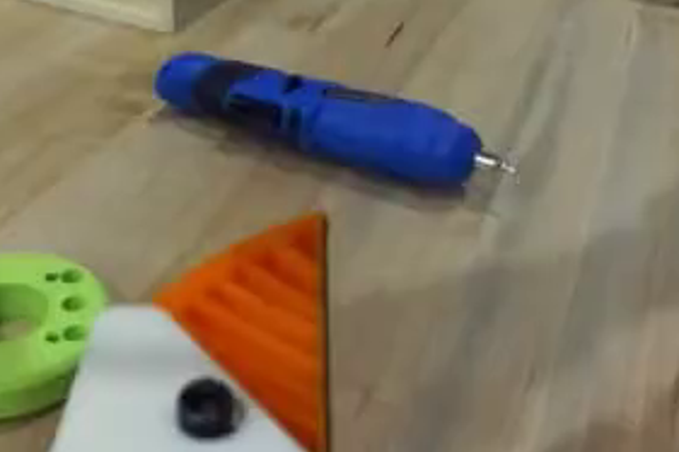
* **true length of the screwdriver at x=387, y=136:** 9 in
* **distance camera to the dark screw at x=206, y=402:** 6 in
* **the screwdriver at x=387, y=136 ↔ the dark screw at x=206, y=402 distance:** 14 in
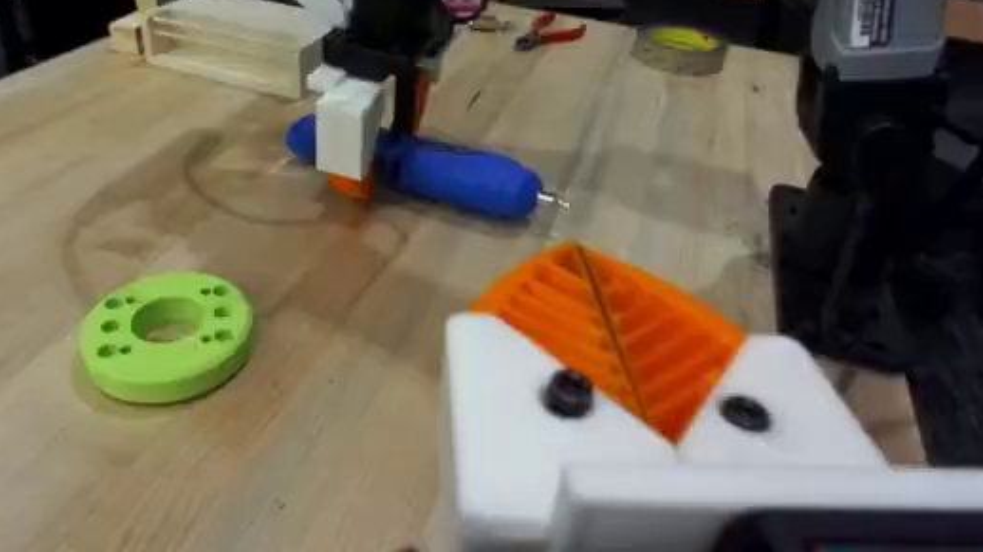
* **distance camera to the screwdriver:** 20 in
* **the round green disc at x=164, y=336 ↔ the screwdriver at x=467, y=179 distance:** 9 in
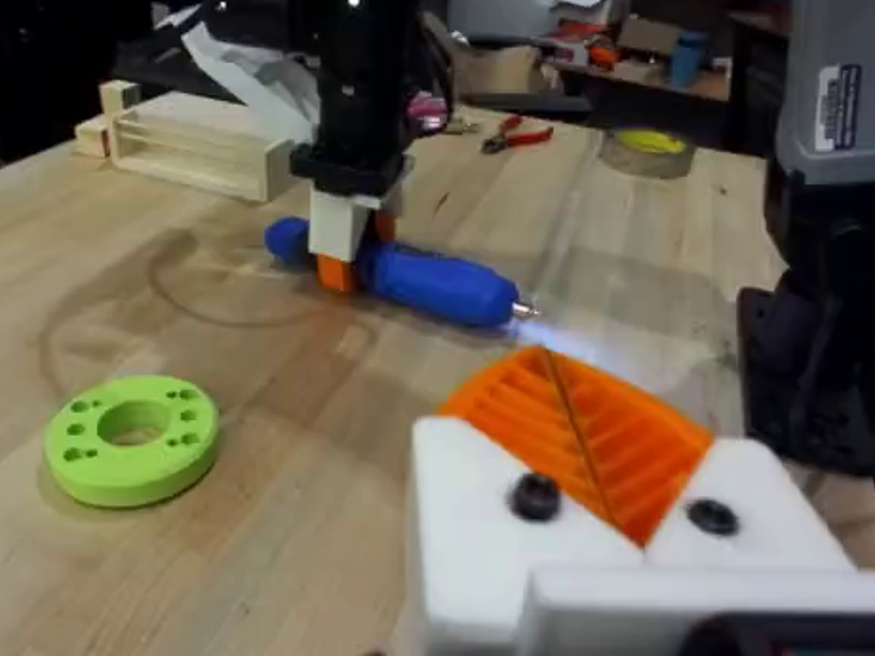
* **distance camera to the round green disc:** 15 in
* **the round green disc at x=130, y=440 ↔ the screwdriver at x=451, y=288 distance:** 9 in
